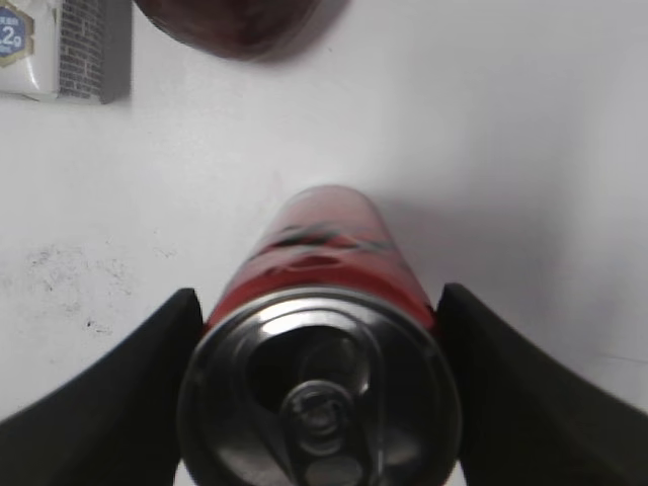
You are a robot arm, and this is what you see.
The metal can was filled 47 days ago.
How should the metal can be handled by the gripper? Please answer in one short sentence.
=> Hold it upright with a gentle, even grip to avoid denting its sides.
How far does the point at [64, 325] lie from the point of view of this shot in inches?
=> 9.5 inches
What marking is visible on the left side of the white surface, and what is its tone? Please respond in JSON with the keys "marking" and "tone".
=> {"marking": "scattered specks or smudges", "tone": "dark"}
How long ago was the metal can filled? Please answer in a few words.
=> 47 days ago
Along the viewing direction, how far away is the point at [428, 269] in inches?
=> 9.2 inches
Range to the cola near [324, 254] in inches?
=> 4.1 inches
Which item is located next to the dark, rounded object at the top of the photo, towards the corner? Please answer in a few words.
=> A small printed package
